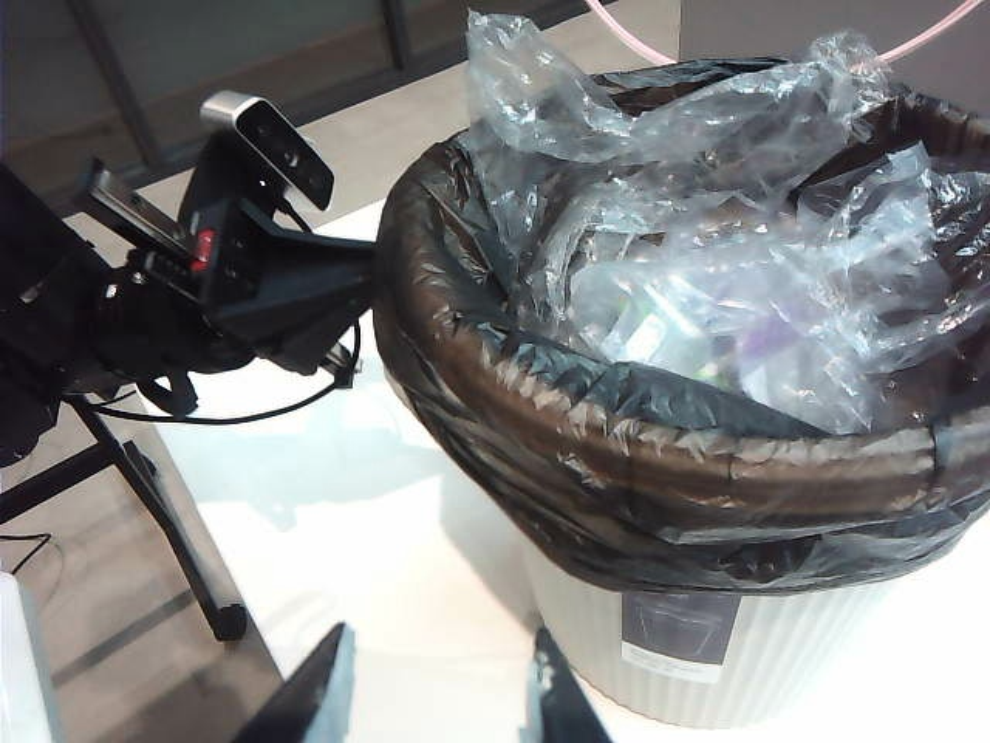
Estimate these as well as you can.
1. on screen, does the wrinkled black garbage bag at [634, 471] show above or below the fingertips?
The wrinkled black garbage bag at [634, 471] appears above the fingertips in the image.
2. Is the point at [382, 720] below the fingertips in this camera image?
Yes.
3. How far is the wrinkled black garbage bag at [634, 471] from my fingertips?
0.104 m, roughly.
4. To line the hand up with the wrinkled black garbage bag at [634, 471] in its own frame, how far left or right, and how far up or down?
It's 0.042 m right and 0.041 m down in the gripper's frame.
